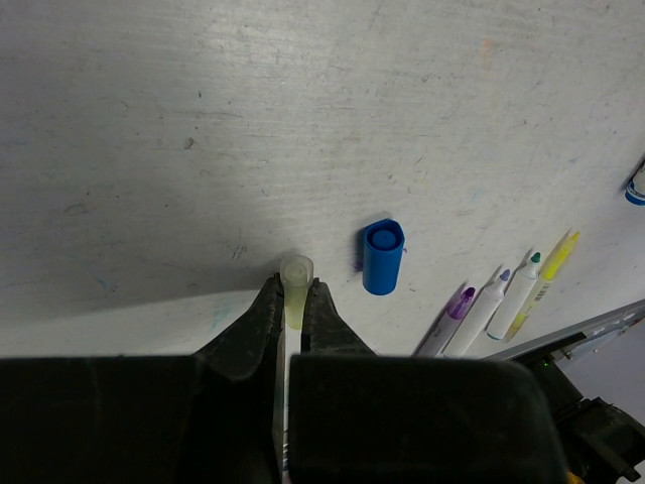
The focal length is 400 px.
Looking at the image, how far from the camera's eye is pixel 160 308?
13.5 centimetres

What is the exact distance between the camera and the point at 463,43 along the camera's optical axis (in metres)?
0.108

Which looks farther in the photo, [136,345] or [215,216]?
[136,345]

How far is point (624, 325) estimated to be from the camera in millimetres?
633

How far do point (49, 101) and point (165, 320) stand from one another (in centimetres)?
8.4

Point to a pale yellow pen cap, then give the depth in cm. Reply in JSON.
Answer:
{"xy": [297, 275], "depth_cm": 13.9}

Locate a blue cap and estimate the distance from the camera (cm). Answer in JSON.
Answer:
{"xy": [382, 257], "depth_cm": 14.7}

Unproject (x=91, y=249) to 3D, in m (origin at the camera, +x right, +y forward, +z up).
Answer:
(-0.060, 0.106, -0.001)

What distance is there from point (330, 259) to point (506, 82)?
8.6cm

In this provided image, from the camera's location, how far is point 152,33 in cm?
7.6

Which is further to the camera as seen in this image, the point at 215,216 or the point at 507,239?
the point at 507,239

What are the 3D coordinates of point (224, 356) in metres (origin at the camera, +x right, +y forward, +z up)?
(-0.018, 0.079, -0.022)

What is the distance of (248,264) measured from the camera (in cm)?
13.8

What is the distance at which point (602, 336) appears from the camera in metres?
0.623

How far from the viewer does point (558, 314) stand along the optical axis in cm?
39.3

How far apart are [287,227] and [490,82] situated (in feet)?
0.260

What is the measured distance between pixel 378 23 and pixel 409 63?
1.6cm

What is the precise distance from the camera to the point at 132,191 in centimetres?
9.9

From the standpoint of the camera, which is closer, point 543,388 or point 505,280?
point 505,280
